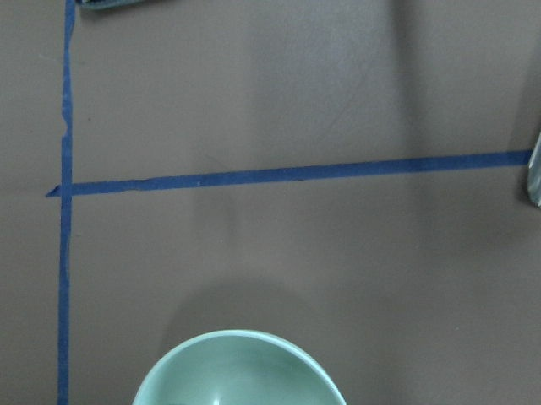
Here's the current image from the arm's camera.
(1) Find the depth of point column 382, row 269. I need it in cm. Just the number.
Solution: 26.9
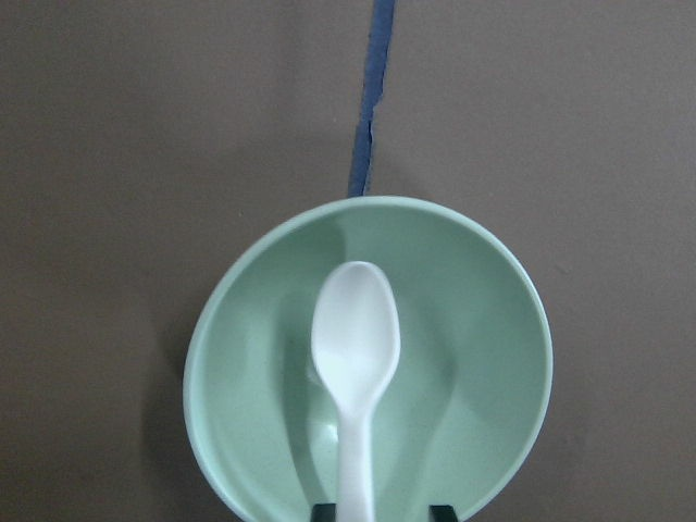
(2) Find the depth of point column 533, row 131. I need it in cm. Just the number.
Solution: 23.6
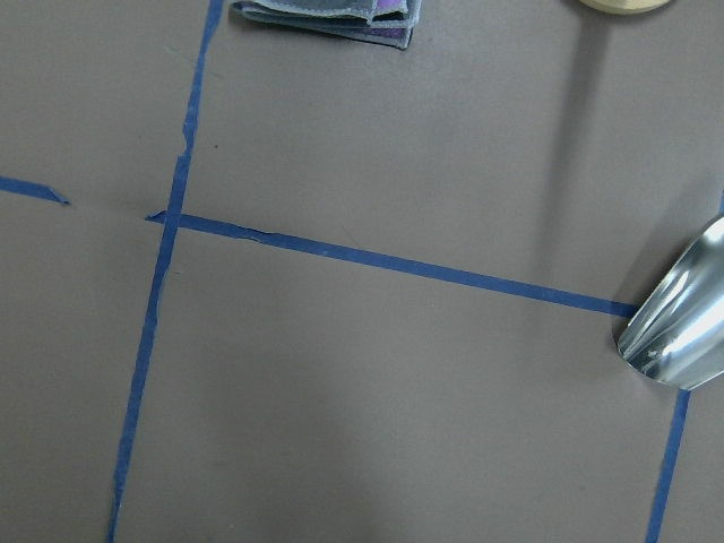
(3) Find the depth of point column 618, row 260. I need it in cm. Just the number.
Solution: 38.9
